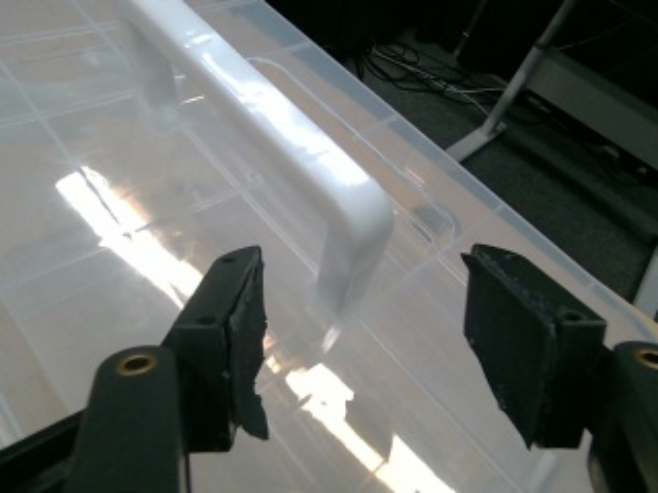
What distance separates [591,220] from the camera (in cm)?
159.8

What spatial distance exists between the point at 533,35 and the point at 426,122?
0.614 m

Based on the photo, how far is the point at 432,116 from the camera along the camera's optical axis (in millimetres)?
1750

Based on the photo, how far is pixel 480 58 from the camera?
1.995 m

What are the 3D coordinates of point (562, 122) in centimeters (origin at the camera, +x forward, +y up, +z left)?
(191.5, 53.5, -100.3)

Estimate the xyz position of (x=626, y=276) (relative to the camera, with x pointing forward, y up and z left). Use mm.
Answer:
(1466, -98, -980)

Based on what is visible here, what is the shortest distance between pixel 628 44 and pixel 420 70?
29.49 inches

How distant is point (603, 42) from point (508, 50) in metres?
0.423

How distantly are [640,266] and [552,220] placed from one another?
32.9 centimetres

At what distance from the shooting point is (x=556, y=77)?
1477mm

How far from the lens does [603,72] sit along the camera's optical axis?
1611mm

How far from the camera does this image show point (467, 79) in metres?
1.977

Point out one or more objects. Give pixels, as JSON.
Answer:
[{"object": "handle", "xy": [346, 233]}]

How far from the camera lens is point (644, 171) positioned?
179.9 centimetres

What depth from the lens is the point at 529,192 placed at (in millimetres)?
1615
